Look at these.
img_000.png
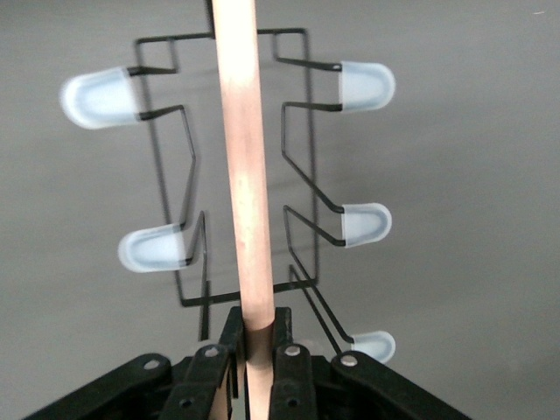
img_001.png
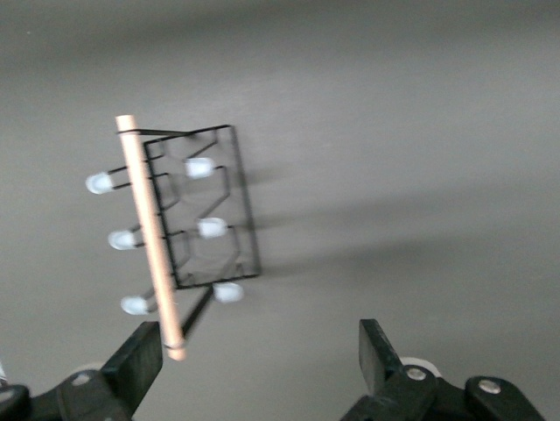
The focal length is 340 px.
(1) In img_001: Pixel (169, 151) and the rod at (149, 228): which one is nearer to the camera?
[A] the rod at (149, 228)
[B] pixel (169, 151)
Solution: [A]
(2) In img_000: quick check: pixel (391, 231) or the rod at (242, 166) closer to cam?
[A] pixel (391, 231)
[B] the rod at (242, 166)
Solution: [B]
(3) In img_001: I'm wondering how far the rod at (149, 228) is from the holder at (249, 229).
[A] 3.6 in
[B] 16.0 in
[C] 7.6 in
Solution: [C]
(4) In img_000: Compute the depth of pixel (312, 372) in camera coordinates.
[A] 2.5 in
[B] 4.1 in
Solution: [B]
